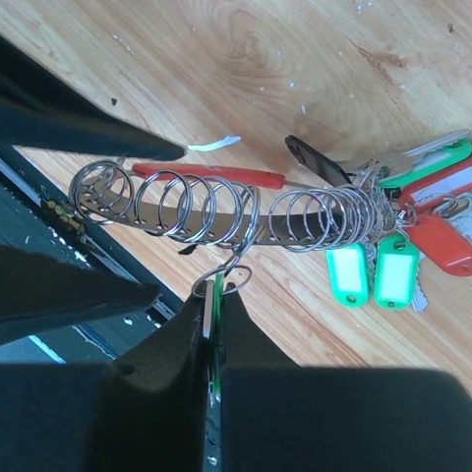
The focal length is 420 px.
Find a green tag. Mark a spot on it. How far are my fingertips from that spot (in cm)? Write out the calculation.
Where the fingertips would meet: at (218, 289), depth ≈ 14.9 cm
Green tag: at (396, 269), depth ≈ 22.6 cm
Ahead = object depth − fingertip depth = 22.6 − 14.9 = 7.7 cm
Right of the fingertips ≈ 9.3 cm
Down from the fingertips ≈ 0.0 cm
Straight-line distance = √(ahead² + right² + down²) = √(7.7² + 9.3² + 0.0²) = 12.1 cm
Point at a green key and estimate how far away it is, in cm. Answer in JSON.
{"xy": [454, 152], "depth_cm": 19.6}
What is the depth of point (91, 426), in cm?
3.1
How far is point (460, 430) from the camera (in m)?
0.031
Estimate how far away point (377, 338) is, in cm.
26.8
